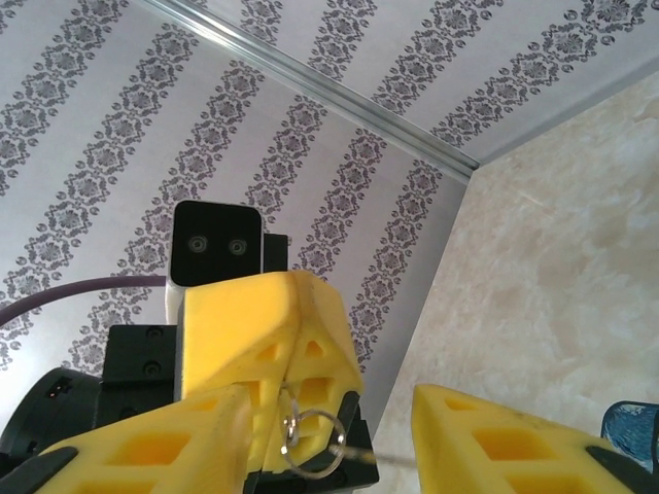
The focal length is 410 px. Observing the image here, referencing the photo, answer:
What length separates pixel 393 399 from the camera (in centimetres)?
66.8

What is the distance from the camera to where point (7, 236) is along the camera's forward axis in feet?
2.114

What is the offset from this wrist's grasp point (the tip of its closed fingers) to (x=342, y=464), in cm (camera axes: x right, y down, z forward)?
(0.4, 4.6, 6.0)

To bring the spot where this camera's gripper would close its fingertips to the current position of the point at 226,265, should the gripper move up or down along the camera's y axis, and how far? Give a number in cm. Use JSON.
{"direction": "up", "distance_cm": 2.9}

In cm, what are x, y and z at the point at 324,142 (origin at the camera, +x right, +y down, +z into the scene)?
(-0.9, -21.2, 78.9)

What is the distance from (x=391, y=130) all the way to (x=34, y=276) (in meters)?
0.681

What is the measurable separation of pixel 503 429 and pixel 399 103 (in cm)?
76.1

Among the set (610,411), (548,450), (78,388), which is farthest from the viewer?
(610,411)

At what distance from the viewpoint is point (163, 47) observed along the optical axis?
2.419ft

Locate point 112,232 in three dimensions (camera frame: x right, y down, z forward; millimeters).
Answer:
(-367, -33, 682)

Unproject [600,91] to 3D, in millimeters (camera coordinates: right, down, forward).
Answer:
(358, -212, 528)

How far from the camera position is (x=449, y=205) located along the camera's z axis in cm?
81.9

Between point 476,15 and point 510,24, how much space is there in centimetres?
4.4

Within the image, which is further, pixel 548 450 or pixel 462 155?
pixel 462 155

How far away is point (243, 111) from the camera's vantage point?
0.759 m

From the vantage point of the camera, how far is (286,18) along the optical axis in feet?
2.206

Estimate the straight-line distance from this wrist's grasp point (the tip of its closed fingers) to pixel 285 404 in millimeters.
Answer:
23

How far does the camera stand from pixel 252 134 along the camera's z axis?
2.486 ft

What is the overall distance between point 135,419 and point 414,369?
624 mm

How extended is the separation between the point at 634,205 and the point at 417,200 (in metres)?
0.451

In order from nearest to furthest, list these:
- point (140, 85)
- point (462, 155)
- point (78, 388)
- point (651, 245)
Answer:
point (78, 388), point (651, 245), point (140, 85), point (462, 155)

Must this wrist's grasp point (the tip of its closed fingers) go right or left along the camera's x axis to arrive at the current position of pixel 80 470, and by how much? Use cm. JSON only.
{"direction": "left", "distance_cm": 3.7}

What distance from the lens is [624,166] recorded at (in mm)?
425

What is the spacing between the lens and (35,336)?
639 mm

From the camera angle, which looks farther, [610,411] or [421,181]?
[421,181]

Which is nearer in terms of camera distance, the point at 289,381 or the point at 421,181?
the point at 289,381

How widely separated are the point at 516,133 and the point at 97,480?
760 millimetres
